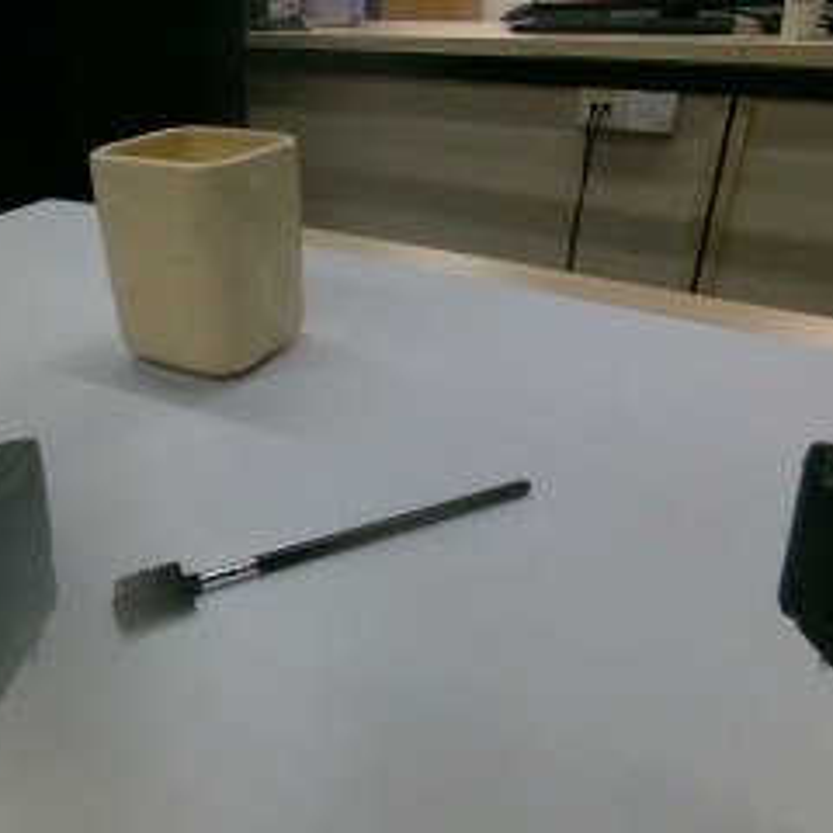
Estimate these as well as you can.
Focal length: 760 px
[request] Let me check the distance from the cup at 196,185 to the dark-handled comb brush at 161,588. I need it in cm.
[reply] 17.9 centimetres
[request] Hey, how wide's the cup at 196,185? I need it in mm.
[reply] 97 millimetres
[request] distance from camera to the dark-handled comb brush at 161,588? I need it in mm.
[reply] 252 millimetres
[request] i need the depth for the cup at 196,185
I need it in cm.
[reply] 33.4 centimetres
